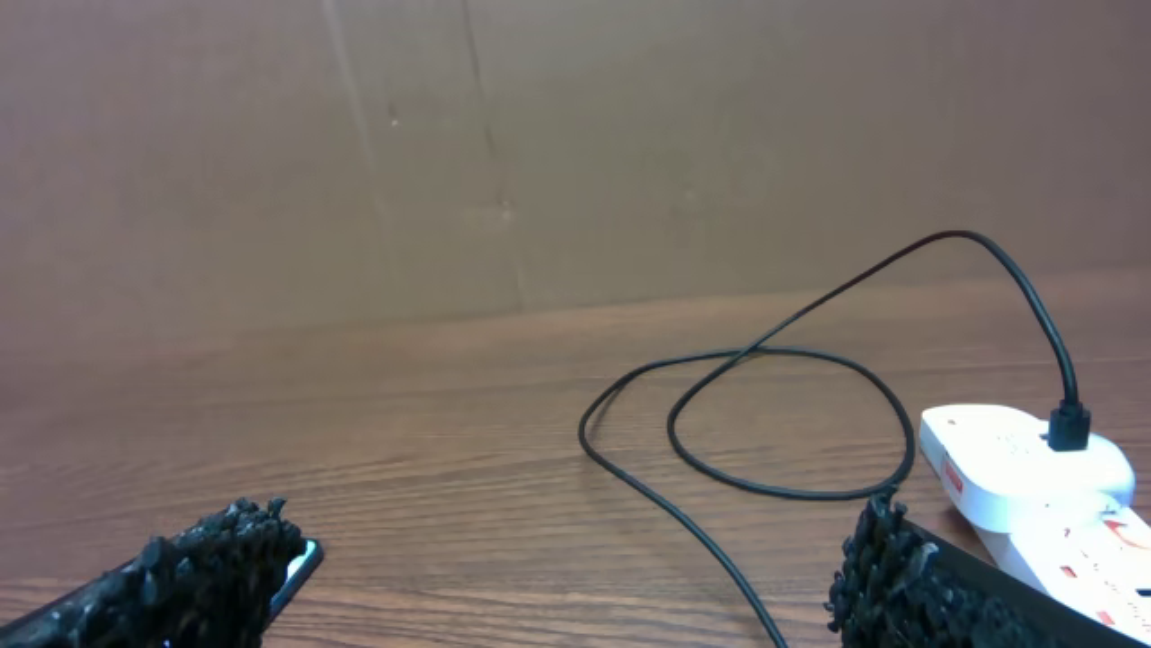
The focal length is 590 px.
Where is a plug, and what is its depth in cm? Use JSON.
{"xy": [1069, 429], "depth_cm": 26.1}
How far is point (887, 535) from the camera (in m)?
0.09
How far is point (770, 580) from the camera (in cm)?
29.5
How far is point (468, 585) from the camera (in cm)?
32.4
